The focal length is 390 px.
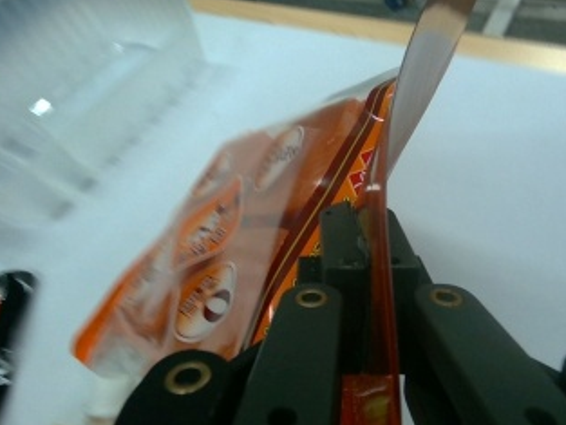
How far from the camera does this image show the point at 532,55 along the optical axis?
326 mm

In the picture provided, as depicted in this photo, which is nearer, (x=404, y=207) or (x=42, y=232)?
(x=404, y=207)

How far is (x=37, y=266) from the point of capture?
0.29 meters

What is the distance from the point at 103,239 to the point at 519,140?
0.988ft

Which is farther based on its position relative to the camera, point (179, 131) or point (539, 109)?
point (179, 131)

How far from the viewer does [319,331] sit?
0.06 metres

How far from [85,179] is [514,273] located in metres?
0.31

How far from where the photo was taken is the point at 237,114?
1.099ft

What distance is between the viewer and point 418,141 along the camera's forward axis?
27.6 cm

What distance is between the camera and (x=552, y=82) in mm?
277

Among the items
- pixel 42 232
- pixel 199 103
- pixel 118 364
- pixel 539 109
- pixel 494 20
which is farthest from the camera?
pixel 494 20

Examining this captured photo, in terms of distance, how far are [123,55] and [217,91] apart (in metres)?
0.14

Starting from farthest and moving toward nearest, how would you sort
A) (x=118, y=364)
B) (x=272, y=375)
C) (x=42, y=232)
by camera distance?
(x=42, y=232), (x=118, y=364), (x=272, y=375)

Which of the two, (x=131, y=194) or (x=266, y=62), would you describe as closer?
(x=131, y=194)

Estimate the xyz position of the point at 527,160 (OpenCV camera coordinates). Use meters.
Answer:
(0.162, -0.035, 0.246)

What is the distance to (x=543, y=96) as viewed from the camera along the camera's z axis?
271mm

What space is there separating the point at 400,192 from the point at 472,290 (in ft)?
0.26

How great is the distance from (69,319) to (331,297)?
24.7cm

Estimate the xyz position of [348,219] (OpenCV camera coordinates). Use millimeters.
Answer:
(18, 2, 109)

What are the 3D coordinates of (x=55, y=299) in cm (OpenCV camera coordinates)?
(-15.1, 5.8, 27.6)

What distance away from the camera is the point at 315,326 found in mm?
64

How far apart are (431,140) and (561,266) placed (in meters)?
0.12

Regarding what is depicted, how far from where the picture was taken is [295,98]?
33.1cm
